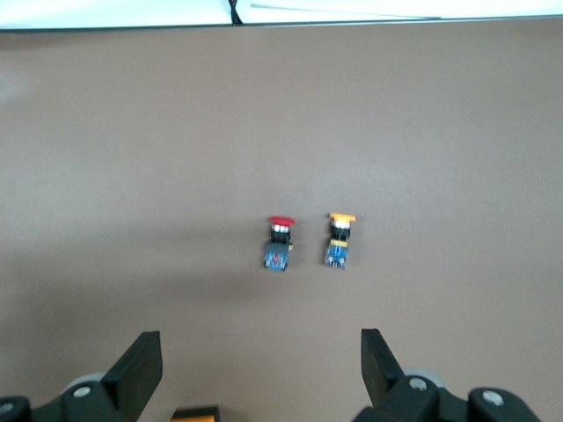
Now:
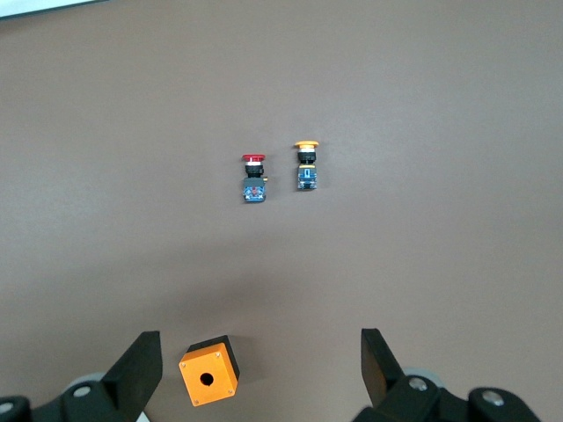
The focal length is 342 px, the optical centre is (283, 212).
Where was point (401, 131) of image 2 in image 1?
[448, 219]
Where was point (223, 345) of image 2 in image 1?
[212, 417]
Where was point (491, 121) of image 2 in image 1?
[551, 226]
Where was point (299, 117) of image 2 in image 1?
[339, 185]
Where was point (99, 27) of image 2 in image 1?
[144, 55]
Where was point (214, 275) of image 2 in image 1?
[216, 338]
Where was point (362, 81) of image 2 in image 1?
[415, 158]
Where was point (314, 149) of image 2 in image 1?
[349, 224]
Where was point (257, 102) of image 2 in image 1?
[296, 161]
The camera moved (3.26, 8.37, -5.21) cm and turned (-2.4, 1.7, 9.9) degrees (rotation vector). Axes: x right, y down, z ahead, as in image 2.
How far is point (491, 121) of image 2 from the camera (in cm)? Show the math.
Same point in image 1: (551, 226)
Lens distortion: small
Corrected for the turn = (551, 226) rotated by (2.4, -1.7, -9.9) degrees = (533, 167)
Shift in y = 167 - 121 = 46 px
Pixels from centre = 167 - 212 = -45 px
Depth = (focal length * move down - pixels from centre * move ahead) / shift = (342 * 8.37 - (-45) * (-5.21)) / 46 = (2862.54 - 234.45) / 46 = 2628.09 / 46 = 57.1 cm
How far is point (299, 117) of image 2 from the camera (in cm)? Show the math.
Same point in image 1: (339, 185)
Lens distortion: small
Corrected for the turn = (339, 185) rotated by (2.4, -1.7, -9.9) degrees = (322, 162)
Shift in y = 162 - 117 = 45 px
Pixels from centre = 162 - 212 = -50 px
Depth = (focal length * move down - pixels from centre * move ahead) / shift = (342 * 8.37 - (-50) * (-5.21)) / 45 = (2862.54 - 260.5) / 45 = 2602.04 / 45 = 57.8 cm
